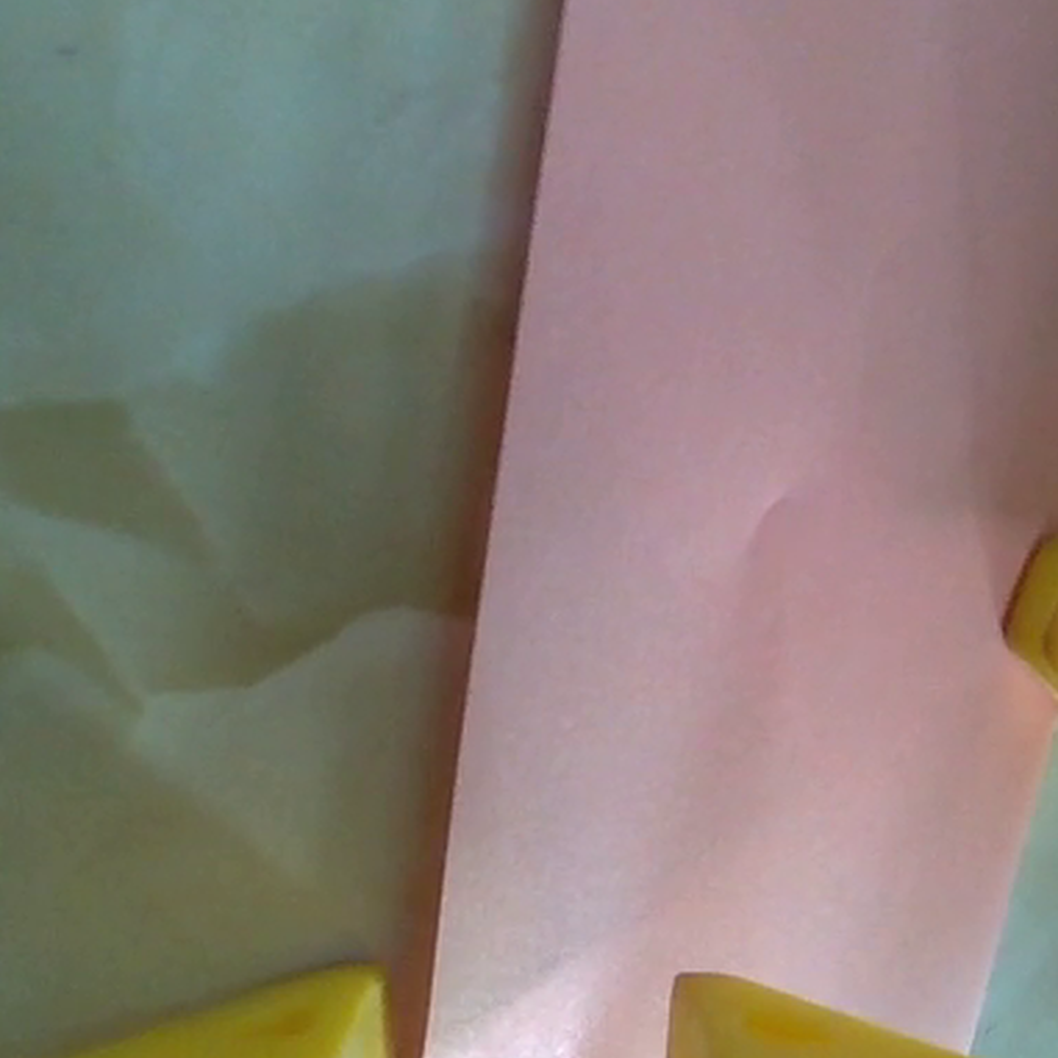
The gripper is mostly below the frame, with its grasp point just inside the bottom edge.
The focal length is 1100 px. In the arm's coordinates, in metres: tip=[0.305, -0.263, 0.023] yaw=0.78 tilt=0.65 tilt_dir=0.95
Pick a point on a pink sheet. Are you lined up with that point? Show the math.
Pink sheet: pixel (884, 215)
Going straight down, the gripper lands at: (485, 981)
Offset right in the image: about 0.041 m
Offset up in the image: about 0.066 m
Image right, in the arm's axes = (cos(yaw), sin(yaw)) = (cos(0.78), sin(0.78)) = (0.711, 0.703)
Image up, in the arm's axes = (-sin(yaw), cos(yaw)) = (-0.703, 0.711)
Move = offset right * image right + offset up * image up = 0.041 * (0.711, 0.703) + 0.066 * (-0.703, 0.711) = (-0.017, 0.076) m
New position = tip + move = (0.305, -0.263) + (-0.017, 0.076) = (0.288, -0.187) m
Distance to move = sqrt((-0.017)^2 + 0.076^2) = 0.078 m
Lined up (within 0.02 m)? 0.078 >= 0.02, so no
